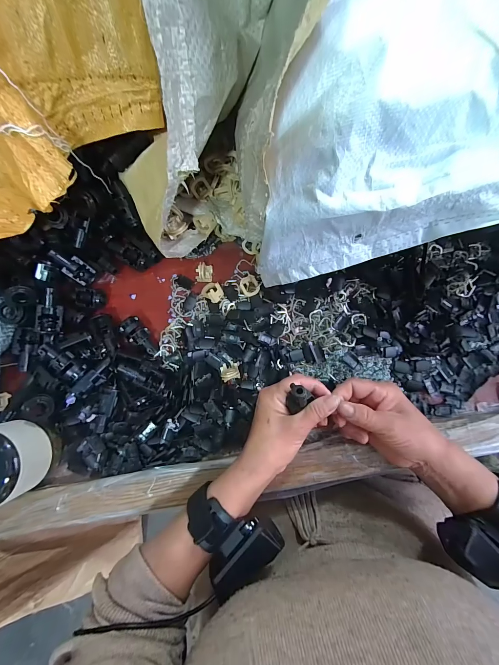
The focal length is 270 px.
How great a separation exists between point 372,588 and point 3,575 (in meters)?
0.764

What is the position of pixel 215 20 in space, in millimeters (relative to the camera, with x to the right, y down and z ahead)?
(-23, -209, 182)

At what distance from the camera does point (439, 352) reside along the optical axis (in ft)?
1.075

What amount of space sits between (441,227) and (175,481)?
1.240ft

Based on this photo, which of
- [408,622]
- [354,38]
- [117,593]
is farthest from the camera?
[117,593]

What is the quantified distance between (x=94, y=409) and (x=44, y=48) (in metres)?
0.341

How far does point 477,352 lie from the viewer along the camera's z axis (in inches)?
12.83

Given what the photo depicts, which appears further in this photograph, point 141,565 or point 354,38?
point 141,565

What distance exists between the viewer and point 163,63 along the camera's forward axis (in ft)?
0.505

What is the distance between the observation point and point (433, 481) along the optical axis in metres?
0.265

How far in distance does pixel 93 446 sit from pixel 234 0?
0.446 m

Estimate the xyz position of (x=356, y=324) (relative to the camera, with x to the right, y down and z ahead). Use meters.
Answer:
(0.130, -0.010, 0.331)

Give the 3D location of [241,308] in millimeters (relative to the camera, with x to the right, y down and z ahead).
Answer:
(-10, -30, 340)

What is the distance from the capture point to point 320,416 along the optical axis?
26.1 centimetres

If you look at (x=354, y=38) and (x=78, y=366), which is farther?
(x=78, y=366)

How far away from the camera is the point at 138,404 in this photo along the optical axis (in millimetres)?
312

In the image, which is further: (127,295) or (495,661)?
(127,295)

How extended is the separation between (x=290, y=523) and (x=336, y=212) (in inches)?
13.57

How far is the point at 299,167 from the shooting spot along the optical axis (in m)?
0.235

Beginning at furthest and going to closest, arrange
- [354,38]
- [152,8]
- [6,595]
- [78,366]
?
[6,595]
[78,366]
[354,38]
[152,8]

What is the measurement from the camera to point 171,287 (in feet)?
1.153

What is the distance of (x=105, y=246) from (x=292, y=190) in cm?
23.8

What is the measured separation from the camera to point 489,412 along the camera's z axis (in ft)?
1.056
